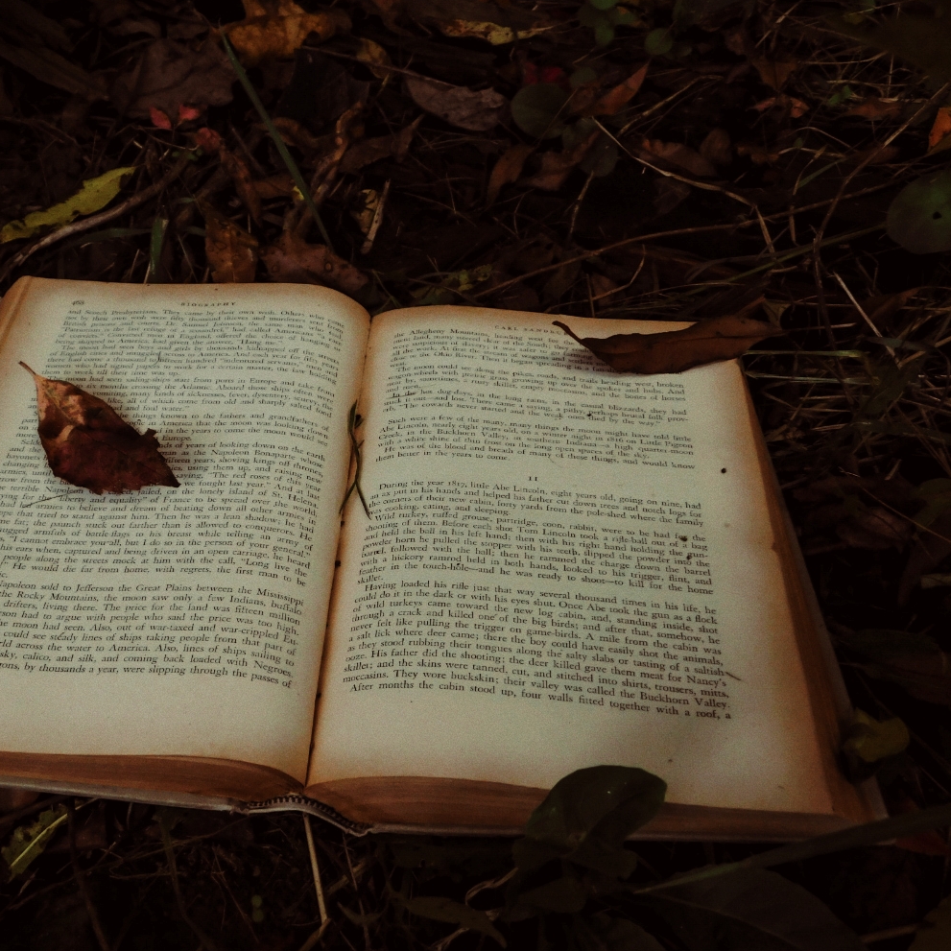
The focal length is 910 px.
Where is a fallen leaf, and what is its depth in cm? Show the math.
Pixel: (679, 344)
Endpoints: (558, 325), (781, 334)
Span in the image = sqrt((781 - 558)**2 + (334 - 325)**2) = 223 px
Physical span ~ 7.7 cm
Distance = focal length * physical span / span in the image = 910 * 7.7 / 223 = 31.4 cm
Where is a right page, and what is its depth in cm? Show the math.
Pixel: (561, 577)
Endpoints: (367, 362), (815, 813)
Span in the image = sqrt((815 - 367)**2 + (813 - 362)**2) = 636 px
Physical span ~ 18.7 cm
Distance = focal length * physical span / span in the image = 910 * 18.7 / 636 = 26.8 cm
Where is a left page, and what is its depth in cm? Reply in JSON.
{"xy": [109, 570], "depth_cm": 27.2}
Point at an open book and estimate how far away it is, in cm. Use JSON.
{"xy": [329, 610], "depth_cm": 27.1}
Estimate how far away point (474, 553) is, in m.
0.273
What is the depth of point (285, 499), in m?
0.284
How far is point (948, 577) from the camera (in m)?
0.276
